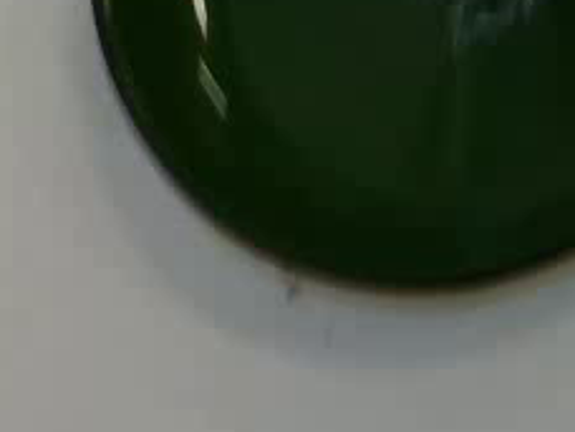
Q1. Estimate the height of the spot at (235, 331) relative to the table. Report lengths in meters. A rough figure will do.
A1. Roughly 0.00 meters

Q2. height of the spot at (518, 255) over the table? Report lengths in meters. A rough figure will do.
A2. Roughly 0.02 meters

